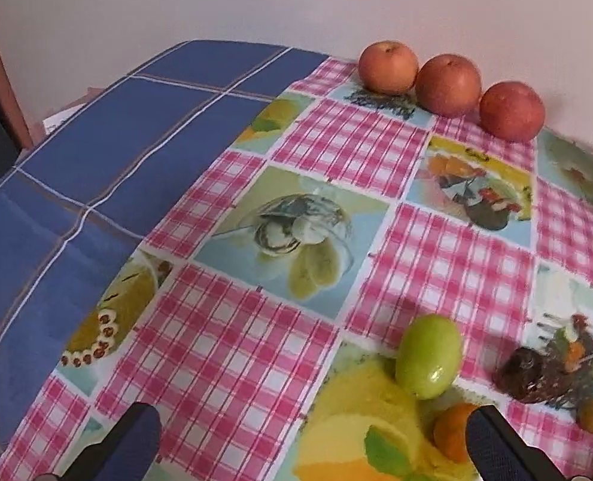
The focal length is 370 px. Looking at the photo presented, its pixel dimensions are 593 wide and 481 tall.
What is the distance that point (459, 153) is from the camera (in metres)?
0.340

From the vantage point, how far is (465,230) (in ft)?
0.911

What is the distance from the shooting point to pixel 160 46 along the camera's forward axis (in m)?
0.613

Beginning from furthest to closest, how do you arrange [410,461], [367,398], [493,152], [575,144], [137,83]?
[137,83] → [575,144] → [493,152] → [367,398] → [410,461]

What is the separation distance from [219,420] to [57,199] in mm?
288

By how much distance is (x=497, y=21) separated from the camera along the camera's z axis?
34.8cm

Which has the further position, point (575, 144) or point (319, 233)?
point (575, 144)

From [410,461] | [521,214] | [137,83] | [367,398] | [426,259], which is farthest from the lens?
[137,83]

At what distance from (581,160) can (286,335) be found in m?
0.426

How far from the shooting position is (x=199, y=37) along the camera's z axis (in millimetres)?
569

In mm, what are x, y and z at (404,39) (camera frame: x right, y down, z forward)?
(141, -278, 431)

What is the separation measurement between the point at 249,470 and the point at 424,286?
0.558 feet

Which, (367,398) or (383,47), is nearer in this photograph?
(367,398)

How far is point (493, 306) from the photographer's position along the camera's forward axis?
0.775 ft

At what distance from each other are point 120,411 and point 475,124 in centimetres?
45.3

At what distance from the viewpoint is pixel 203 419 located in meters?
0.195

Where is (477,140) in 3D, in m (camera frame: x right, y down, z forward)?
(0.197, -0.117, 0.364)

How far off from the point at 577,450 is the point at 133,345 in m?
0.318

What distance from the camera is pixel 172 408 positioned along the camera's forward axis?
0.199 m

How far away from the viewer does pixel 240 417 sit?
0.196 m

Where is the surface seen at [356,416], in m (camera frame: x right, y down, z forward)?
(0.035, 0.102, 0.195)

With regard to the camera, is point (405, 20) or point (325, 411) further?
point (405, 20)

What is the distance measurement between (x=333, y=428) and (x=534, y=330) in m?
0.164
